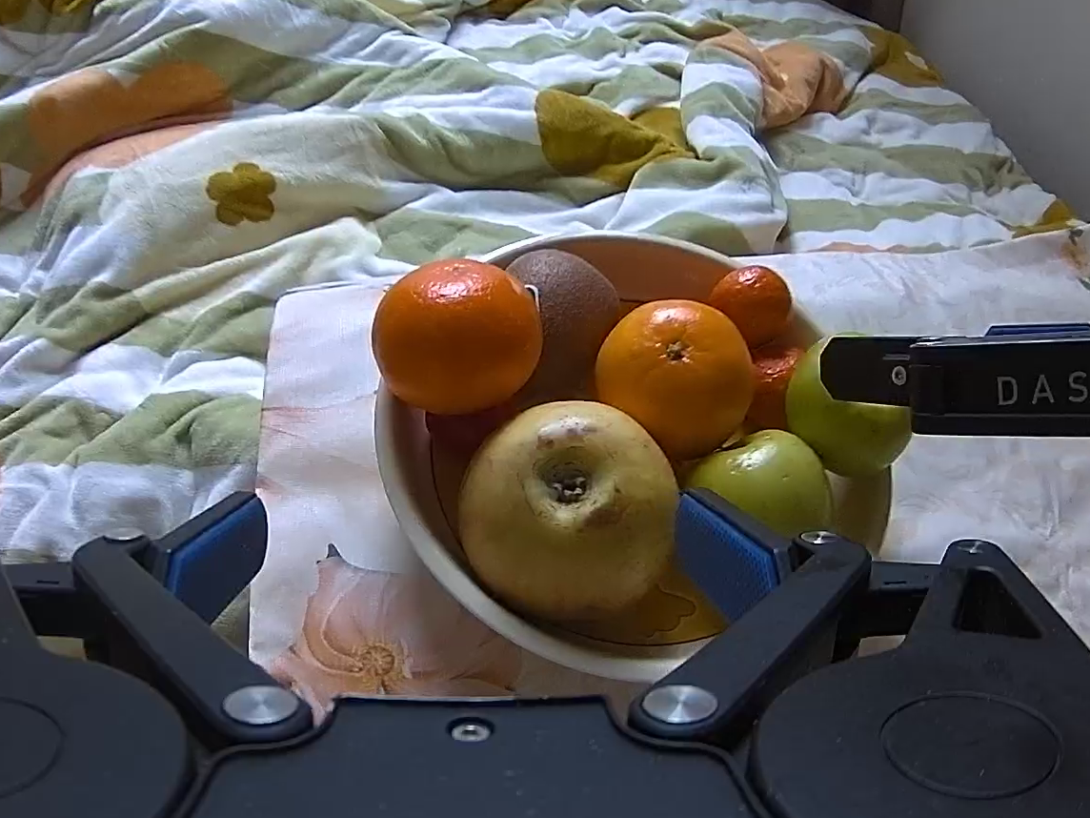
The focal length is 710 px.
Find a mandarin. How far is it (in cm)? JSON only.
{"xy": [753, 300], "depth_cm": 26.3}
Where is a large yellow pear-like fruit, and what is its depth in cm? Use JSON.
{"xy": [565, 512], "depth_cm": 18.9}
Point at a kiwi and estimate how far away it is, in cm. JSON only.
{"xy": [570, 293], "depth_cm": 26.4}
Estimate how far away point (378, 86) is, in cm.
73.7
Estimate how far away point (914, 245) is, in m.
0.59
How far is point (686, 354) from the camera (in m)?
0.22
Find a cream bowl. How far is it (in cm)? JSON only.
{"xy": [394, 483], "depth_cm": 21.8}
